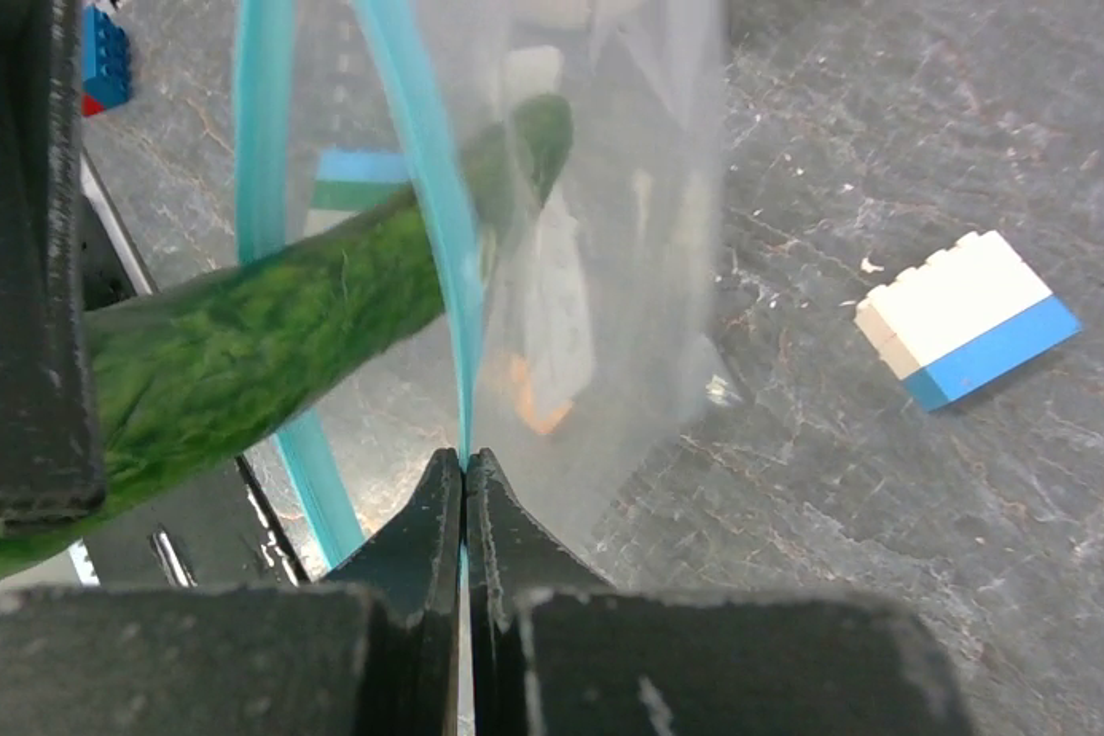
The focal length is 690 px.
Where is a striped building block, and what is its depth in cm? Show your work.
Position in the image: (966, 317)
Edge pixels: (929, 258), (998, 375)
Size in pixels = sqrt((998 - 929)^2 + (375 - 258)^2) = 136 px
Actual size ≈ 6.1 cm
Depth = focal length * actual size / size in pixels = 690 * 6.1 / 136 = 30.9 cm
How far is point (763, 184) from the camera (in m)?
0.381
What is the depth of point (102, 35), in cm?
49.5
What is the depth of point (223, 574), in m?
0.409
